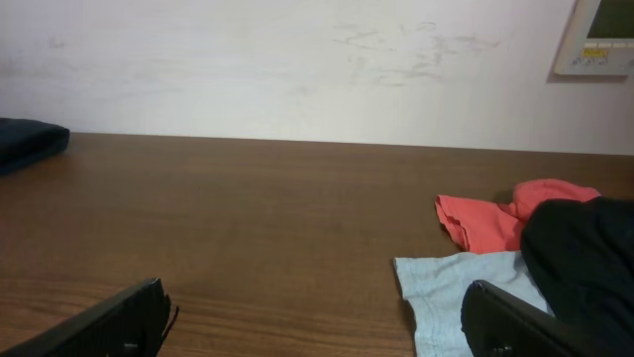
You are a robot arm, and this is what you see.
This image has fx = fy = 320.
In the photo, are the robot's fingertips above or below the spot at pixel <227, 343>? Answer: above
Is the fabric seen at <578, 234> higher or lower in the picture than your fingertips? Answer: higher
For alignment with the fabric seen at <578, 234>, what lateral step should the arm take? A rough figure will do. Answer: right by 0.26 m
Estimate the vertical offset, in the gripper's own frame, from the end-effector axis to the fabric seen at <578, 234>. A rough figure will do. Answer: down by 0.11 m
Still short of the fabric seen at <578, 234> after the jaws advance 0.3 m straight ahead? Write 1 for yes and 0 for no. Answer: 0
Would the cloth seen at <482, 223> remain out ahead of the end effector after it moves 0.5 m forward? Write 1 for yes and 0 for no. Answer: 0
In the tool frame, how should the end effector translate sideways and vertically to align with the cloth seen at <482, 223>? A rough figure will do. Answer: right by 0.20 m and down by 0.14 m
